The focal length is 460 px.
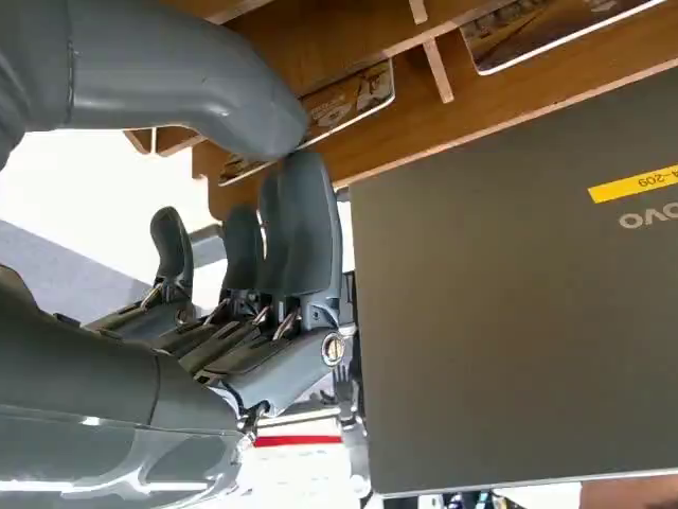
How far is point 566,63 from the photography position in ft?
0.464

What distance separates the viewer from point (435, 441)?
224 millimetres

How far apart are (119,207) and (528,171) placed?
1.078 feet

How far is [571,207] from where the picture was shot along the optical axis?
10.65 inches

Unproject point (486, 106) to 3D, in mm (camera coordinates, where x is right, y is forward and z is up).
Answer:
(46, 146, 46)

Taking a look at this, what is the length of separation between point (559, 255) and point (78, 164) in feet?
1.075

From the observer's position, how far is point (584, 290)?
0.792ft

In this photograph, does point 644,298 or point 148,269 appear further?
point 148,269

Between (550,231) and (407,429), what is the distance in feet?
0.445

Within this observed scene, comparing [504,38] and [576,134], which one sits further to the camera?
[576,134]

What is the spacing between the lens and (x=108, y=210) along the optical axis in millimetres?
395

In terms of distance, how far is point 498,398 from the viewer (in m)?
0.226

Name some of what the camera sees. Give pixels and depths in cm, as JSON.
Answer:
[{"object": "grey laptop lid", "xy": [553, 287], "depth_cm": 24.7}, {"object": "yellow sticker", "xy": [670, 176], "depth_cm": 26.0}]

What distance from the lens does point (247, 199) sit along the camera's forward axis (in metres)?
0.170

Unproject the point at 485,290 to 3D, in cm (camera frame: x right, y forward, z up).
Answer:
(8.0, 26.1, -2.0)

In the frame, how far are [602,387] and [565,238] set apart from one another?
8.4 cm

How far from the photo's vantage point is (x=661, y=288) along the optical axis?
0.749 feet

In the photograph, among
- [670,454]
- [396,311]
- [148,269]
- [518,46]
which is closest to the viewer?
[518,46]
